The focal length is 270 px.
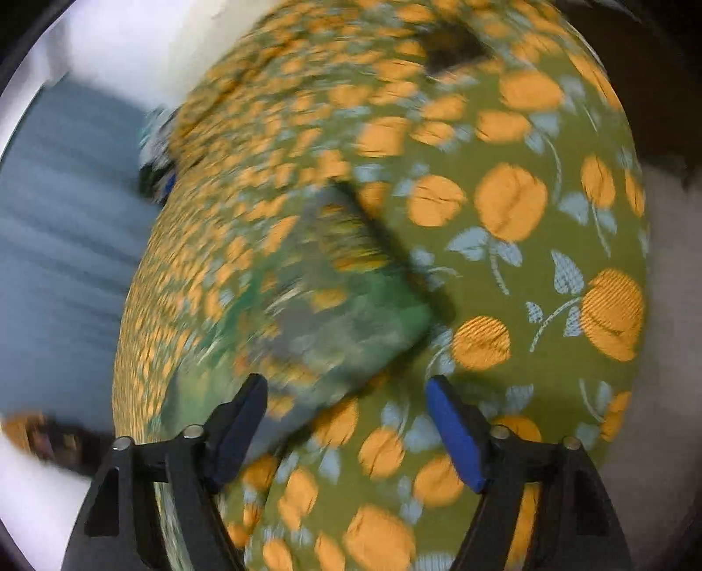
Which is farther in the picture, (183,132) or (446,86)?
(183,132)

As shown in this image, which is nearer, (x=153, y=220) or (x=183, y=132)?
(x=183, y=132)

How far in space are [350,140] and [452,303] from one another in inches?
7.33

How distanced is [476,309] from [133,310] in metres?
1.610

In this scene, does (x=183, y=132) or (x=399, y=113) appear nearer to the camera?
(x=399, y=113)

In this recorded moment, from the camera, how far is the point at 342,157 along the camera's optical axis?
0.731 feet

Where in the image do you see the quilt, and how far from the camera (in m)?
(526, 263), 0.106 m

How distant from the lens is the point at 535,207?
10.7cm

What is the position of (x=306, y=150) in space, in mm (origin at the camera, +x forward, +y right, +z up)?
(275, -45, 176)

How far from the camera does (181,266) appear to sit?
563 mm

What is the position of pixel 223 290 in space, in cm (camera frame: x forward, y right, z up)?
(32.8, -16.0, 1.7)

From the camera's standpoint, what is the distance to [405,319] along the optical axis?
0.417ft

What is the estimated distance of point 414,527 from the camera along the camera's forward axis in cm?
10.1

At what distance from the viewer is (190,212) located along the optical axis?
681mm

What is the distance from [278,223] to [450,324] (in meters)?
0.211

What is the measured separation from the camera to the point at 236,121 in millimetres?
593

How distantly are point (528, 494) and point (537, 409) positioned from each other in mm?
40

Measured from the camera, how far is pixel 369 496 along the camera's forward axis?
0.123 metres
